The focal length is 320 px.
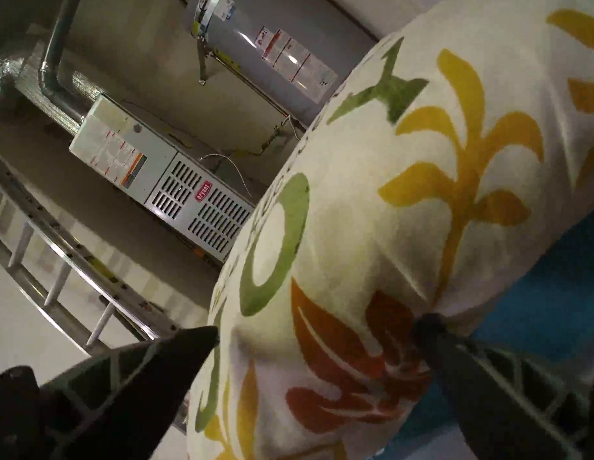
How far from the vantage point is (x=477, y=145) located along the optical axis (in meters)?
0.080

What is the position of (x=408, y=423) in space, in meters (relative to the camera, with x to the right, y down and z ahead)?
(0.069, 0.119, 0.175)

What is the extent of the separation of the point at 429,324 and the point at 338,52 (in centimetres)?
183.3

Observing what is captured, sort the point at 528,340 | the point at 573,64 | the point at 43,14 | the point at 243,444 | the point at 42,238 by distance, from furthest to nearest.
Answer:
the point at 43,14, the point at 42,238, the point at 528,340, the point at 243,444, the point at 573,64

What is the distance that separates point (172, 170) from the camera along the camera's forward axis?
157.5cm

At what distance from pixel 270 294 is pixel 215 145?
2.429 m

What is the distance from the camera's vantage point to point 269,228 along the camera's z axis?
0.121 meters

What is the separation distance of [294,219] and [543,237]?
7.8 centimetres

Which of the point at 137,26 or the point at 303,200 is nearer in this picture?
the point at 303,200

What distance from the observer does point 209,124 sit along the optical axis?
232.2 cm

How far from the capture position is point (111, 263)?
5.237 feet

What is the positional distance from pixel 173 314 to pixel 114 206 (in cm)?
78.3

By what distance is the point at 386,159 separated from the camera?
0.088 meters

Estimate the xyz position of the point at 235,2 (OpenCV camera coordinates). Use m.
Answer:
(-0.326, -1.188, 1.559)

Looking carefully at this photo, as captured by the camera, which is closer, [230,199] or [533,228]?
[533,228]

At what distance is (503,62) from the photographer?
7.6 cm

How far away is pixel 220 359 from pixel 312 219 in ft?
0.223

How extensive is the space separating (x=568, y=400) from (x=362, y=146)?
84 millimetres

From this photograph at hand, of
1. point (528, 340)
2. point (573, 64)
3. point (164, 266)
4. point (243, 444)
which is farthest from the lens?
point (164, 266)

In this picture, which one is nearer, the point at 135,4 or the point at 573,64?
the point at 573,64

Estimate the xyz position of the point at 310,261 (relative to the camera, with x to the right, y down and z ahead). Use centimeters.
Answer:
(0.4, 0.9, 9.6)

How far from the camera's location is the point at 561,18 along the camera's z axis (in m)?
0.066

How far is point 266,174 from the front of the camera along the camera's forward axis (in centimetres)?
237.9
